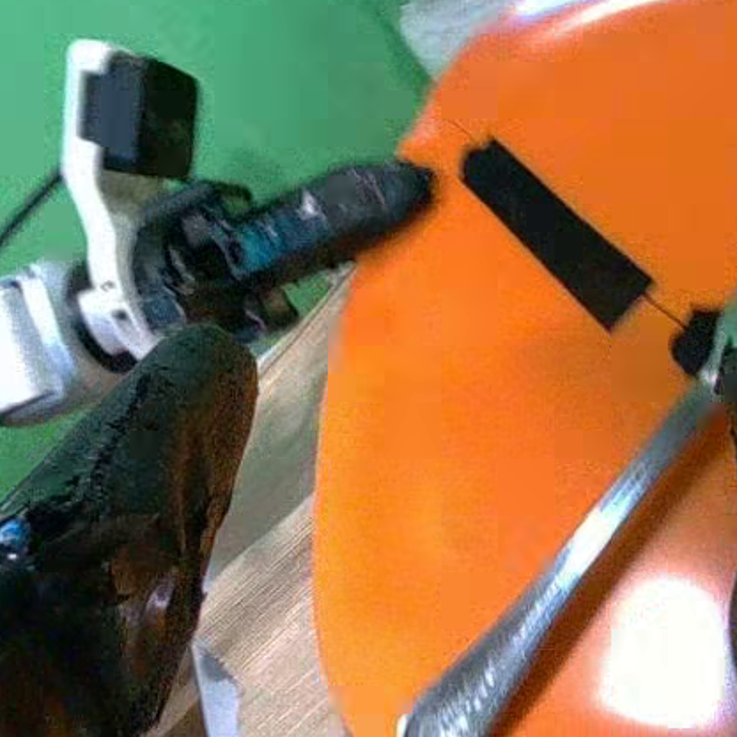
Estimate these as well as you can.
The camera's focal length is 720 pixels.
Compared to 28 millimeters, is the black strip near (601, 277) wider?
Options: No | Yes
Answer: No
